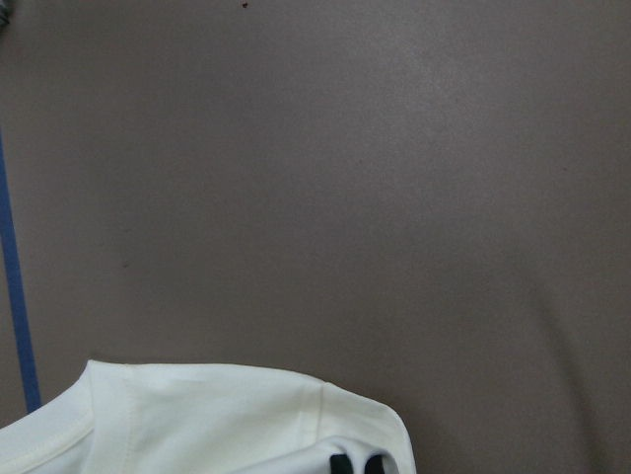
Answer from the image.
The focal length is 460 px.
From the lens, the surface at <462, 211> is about 25 cm away.
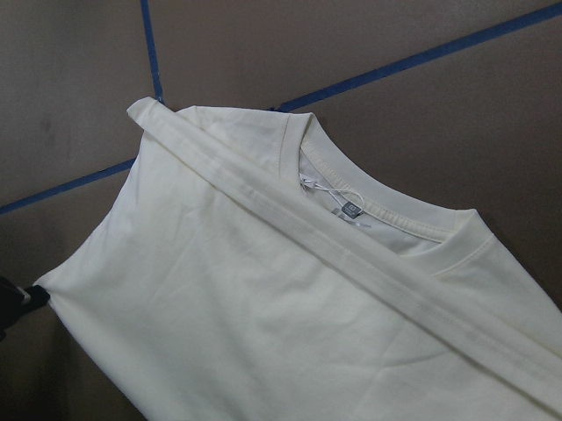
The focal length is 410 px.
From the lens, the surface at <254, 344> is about 37 cm away.
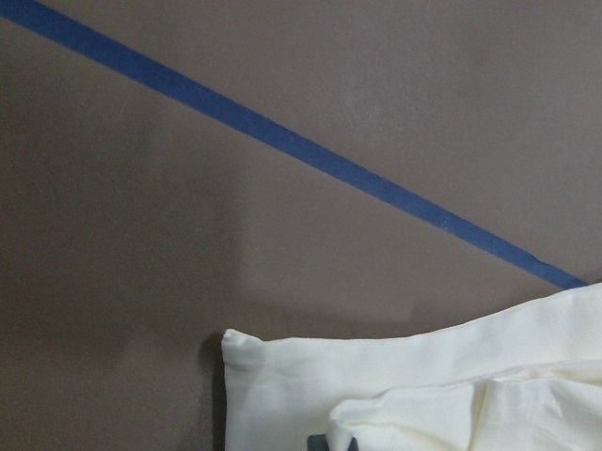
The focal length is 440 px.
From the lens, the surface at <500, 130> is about 23 cm away.
